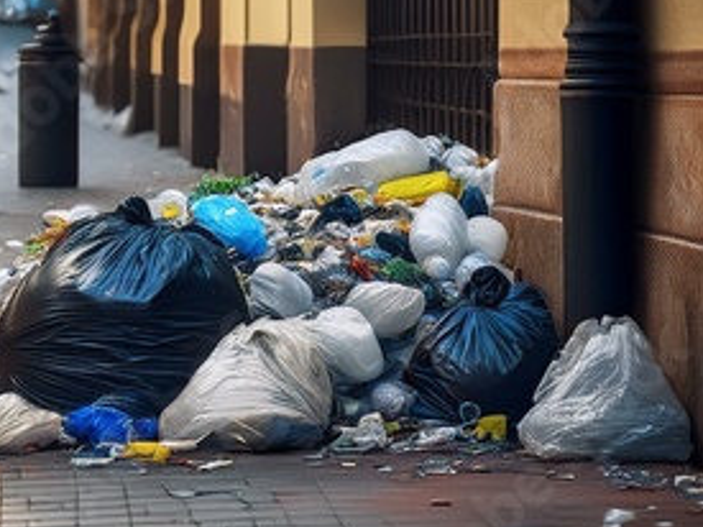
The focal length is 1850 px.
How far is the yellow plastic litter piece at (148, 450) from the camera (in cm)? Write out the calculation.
Edges: (118, 452), (171, 456)
Physical size ≈ 16.2 cm
Size in the image = √((171 − 118)² + (456 − 452)²) = 53 px
Depth = focal length × physical size ÷ size in the image = 1850 × 16.2 ÷ 53 = 565.5 cm
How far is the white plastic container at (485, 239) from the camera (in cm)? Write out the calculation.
Edges: (490, 216), (490, 261)
Physical size ≈ 17.8 cm
Size in the image = 261 − 216 = 45 px
Depth = focal length × physical size ÷ size in the image = 1850 × 17.8 ÷ 45 = 731.8 cm
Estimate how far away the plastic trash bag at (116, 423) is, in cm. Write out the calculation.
Edges: (64, 430), (157, 420)
Physical size ≈ 30.0 cm
Size in the image = √((157 − 64)² + (430 − 420)²) = 94 px
Depth = focal length × physical size ÷ size in the image = 1850 × 30.0 ÷ 94 = 590.4 cm
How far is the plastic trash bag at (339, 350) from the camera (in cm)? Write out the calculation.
Edges: (330, 307), (368, 383)
Physical size ≈ 29.1 cm
Size in the image = √((368 − 330)² + (383 − 307)²) = 85 px
Depth = focal length × physical size ÷ size in the image = 1850 × 29.1 ÷ 85 = 633.4 cm
